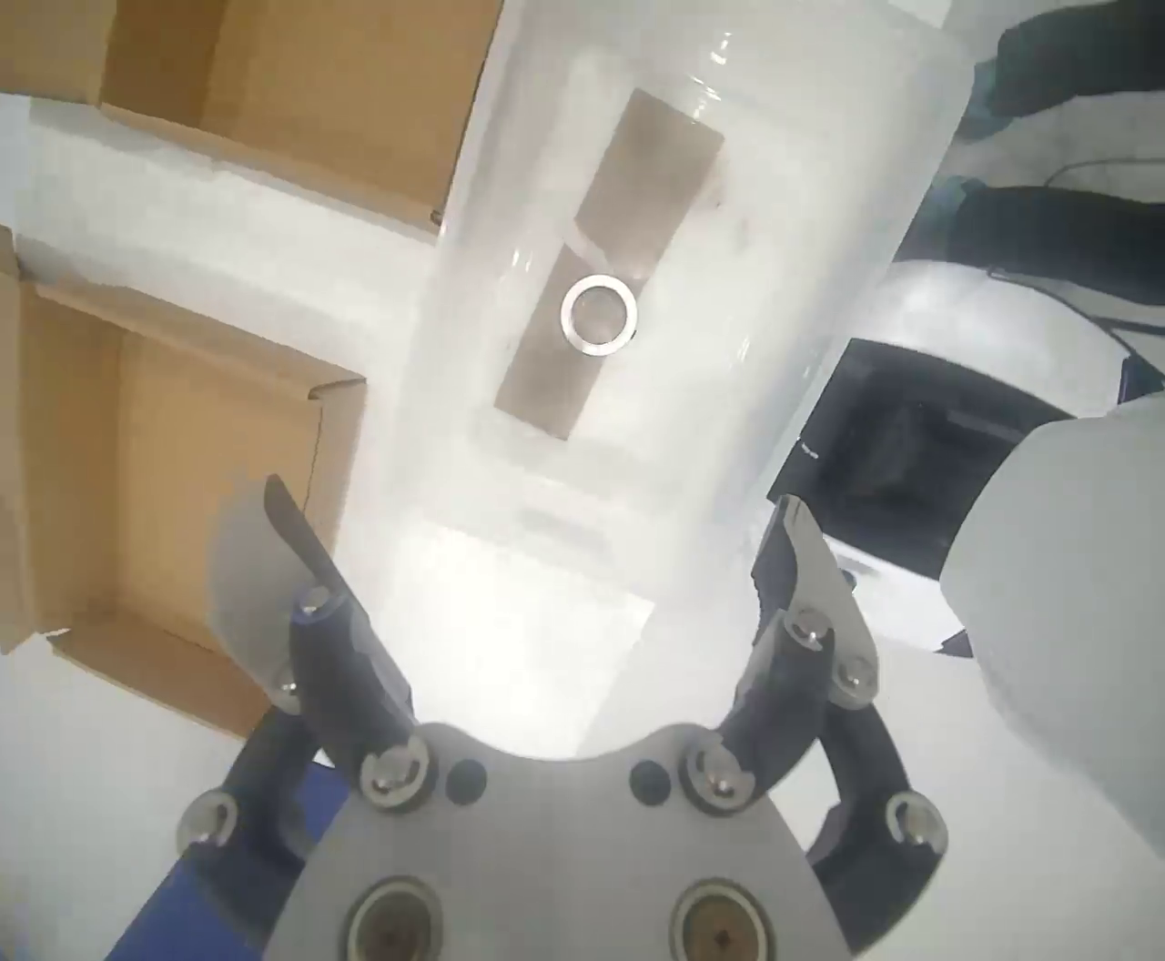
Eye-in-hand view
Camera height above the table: 31.3 cm
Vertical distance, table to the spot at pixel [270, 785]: 26.4 cm
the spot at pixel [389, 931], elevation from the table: 28.5 cm
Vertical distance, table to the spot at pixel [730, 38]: 0.0 cm
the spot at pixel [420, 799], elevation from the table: 27.3 cm
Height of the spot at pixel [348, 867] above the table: 28.1 cm
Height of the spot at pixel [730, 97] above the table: 0.0 cm
